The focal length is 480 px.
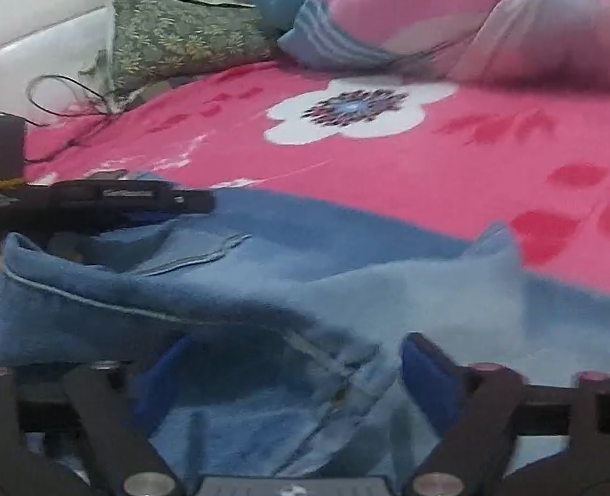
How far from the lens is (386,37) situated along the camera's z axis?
24.63 inches

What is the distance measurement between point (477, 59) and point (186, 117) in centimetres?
47.0

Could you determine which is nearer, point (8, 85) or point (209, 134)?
point (209, 134)

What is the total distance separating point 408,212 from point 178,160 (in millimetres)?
338

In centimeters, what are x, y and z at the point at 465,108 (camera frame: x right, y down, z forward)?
(19.5, -16.7, 55.4)

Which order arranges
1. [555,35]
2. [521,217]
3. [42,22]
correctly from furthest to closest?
[42,22], [555,35], [521,217]

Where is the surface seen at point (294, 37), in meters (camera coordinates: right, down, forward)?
(-0.016, -0.337, 0.739)

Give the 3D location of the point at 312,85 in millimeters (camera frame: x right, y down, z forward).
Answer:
(12, -260, 756)

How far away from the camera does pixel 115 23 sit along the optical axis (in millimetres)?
877

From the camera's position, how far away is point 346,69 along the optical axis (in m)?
0.735

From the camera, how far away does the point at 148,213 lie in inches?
15.80

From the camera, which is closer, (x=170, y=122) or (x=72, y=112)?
(x=170, y=122)

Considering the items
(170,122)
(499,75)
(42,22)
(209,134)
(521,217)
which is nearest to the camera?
(521,217)

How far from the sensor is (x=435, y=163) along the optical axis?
1.499 ft

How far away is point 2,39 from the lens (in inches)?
33.53

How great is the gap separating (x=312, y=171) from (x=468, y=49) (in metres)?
0.271

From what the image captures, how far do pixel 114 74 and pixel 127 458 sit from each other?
935mm

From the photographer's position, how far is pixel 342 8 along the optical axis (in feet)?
2.055

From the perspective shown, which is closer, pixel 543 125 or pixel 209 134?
pixel 543 125

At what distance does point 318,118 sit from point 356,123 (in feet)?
0.214

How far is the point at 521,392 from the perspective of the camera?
8.5 cm

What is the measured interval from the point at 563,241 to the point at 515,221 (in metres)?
0.042

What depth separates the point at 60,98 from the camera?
0.952 meters
